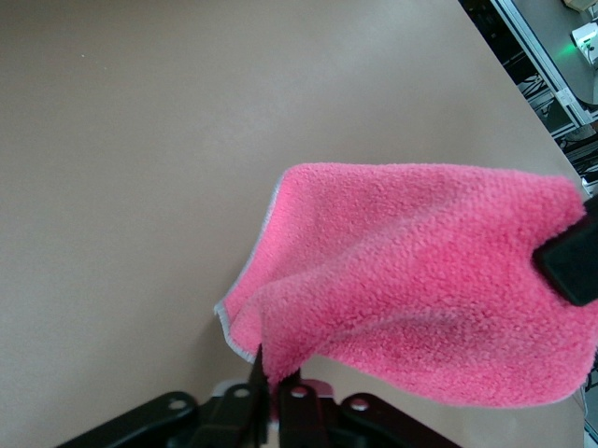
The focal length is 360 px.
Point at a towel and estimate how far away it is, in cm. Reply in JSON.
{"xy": [393, 271], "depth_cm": 12.6}
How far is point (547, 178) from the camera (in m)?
0.116
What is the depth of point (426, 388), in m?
0.150
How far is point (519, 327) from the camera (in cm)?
12.0
